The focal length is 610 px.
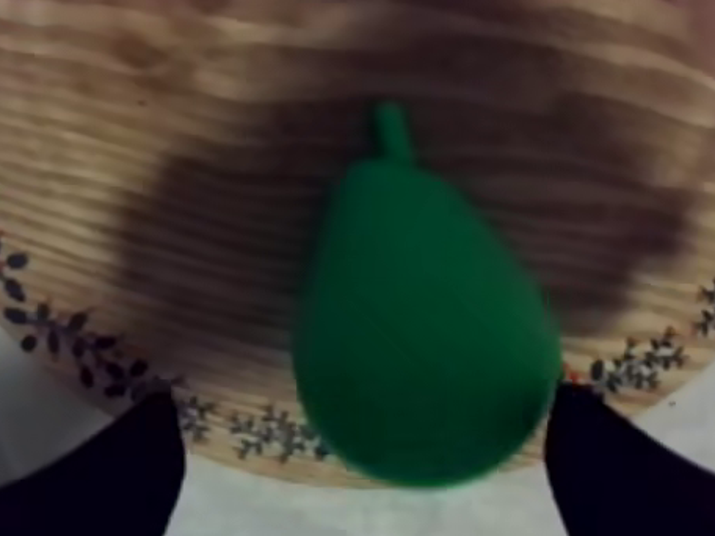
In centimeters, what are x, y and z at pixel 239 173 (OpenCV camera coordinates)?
(-3.2, -2.5, 16.0)

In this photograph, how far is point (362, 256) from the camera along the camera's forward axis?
0.132 m

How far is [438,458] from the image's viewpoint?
0.431 ft

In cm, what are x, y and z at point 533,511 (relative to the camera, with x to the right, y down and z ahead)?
(6.8, 9.5, 21.6)

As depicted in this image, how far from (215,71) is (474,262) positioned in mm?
82

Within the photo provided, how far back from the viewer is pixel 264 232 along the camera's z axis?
166 mm

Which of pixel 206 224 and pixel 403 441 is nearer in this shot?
pixel 403 441

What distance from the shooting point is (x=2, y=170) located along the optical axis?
0.507ft

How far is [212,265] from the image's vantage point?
169 mm

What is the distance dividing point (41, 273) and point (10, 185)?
2.8cm

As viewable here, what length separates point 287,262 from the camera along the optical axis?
170mm

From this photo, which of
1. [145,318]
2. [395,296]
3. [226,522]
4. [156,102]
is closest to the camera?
[395,296]

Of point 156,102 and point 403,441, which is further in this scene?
point 156,102

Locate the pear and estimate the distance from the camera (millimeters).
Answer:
[417, 323], 125 millimeters

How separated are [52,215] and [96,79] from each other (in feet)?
0.137

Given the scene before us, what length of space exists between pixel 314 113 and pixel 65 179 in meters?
0.073

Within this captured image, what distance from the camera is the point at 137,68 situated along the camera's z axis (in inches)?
5.83

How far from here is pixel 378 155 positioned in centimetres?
15.2
